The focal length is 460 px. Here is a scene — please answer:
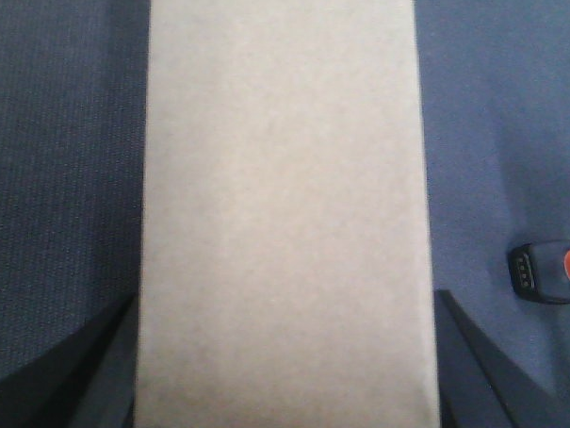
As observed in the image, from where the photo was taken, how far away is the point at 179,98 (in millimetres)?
84

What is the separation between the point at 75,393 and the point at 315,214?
4.7cm

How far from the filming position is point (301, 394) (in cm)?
7.4

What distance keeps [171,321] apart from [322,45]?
5.6cm

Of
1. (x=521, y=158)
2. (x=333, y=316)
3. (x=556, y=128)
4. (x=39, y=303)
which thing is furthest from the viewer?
(x=556, y=128)

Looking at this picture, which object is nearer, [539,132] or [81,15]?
[81,15]

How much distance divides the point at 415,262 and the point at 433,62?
374 mm

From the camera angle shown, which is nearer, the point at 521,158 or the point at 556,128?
the point at 521,158

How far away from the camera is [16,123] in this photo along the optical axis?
9.22 inches

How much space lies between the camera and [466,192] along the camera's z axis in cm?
38.1

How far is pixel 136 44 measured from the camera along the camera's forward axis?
27.6 cm

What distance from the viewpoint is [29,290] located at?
0.219 m

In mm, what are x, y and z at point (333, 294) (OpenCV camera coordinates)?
(8, 13, 77)

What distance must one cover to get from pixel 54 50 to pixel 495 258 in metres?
0.342

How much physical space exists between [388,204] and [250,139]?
1.04 inches

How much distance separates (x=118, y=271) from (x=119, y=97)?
0.323 ft

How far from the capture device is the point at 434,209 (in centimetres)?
35.3

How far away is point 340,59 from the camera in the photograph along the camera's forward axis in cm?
8.4

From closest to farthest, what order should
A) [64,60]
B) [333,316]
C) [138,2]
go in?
[333,316] → [64,60] → [138,2]

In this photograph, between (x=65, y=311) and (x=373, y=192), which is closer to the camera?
(x=373, y=192)

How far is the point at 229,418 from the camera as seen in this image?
74mm

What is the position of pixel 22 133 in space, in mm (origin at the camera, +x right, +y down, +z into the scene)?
(-132, -41, 234)

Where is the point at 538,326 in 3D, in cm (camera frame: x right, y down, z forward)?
(20.1, 8.9, 37.9)
